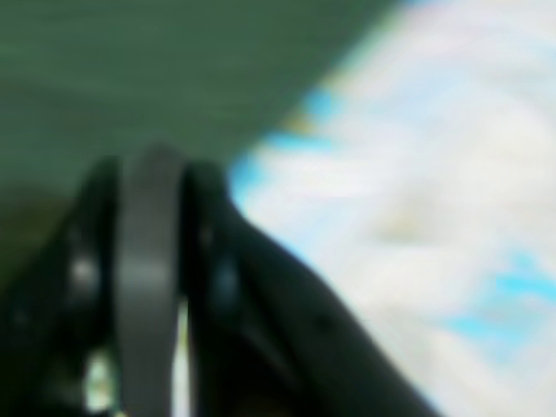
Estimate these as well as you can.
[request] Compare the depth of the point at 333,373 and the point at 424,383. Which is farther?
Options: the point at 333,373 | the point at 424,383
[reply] the point at 424,383
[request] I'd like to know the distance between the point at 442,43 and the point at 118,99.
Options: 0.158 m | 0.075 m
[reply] 0.075 m
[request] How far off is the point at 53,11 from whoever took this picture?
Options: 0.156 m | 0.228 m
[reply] 0.156 m
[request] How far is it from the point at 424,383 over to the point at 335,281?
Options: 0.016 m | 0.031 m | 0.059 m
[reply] 0.031 m
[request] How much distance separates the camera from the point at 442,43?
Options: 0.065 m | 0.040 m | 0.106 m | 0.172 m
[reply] 0.172 m
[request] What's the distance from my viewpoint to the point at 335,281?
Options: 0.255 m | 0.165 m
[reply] 0.165 m
